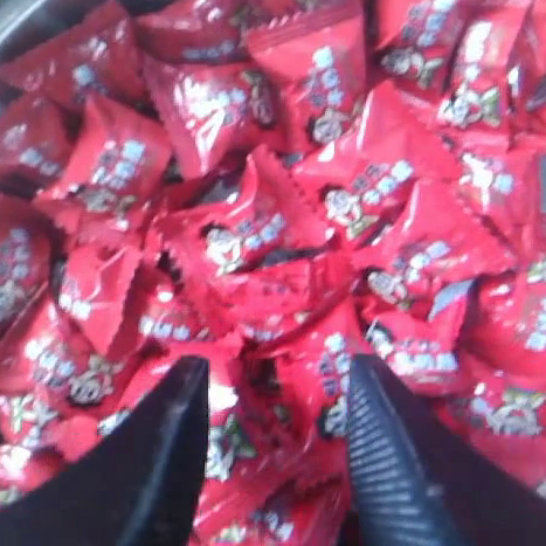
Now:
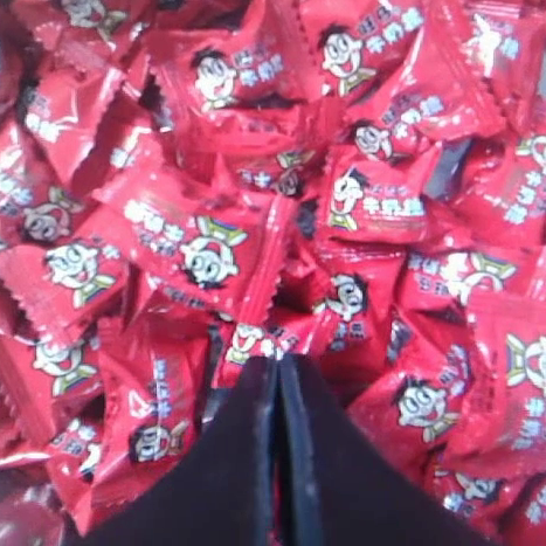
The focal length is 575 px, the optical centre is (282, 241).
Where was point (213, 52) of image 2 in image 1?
[217, 225]
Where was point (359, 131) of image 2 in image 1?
[371, 276]
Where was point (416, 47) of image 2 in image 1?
[413, 201]
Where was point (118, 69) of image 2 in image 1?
[135, 246]
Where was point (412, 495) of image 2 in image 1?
on the gripper
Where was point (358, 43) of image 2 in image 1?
[355, 198]
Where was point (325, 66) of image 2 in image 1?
[329, 217]
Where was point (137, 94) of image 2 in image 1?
[155, 258]
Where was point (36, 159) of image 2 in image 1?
[74, 332]
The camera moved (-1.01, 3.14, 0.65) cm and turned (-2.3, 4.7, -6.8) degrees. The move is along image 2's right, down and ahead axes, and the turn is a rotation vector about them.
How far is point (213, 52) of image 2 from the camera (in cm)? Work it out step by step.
In image 1: (217, 225)
Lens distortion: small
Corrected for the turn = (217, 225) rotated by (2.3, -4.7, 6.8) degrees = (172, 191)
Shift in y = 191 - 52 = 139 px
Pixels from centre = 191 - 241 = -50 px
Depth = (focal length * move down - pixels from centre * move ahead) / shift = (575 * 3.14 - (-50) * 0.65) / 139 = (1805.5 - (-32.5)) / 139 = 1838 / 139 = 13.2 cm
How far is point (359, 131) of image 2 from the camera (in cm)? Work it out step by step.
In image 1: (371, 276)
Lens distortion: small
Corrected for the turn = (371, 276) rotated by (2.3, -4.7, 6.8) degrees = (320, 260)
Shift in y = 260 - 131 = 129 px
Pixels from centre = 260 - 241 = 19 px
Depth = (focal length * move down - pixels from centre * move ahead) / shift = (575 * 3.14 - 19 * 0.65) / 129 = (1805.5 - 12.35) / 129 = 1793.15 / 129 = 13.9 cm
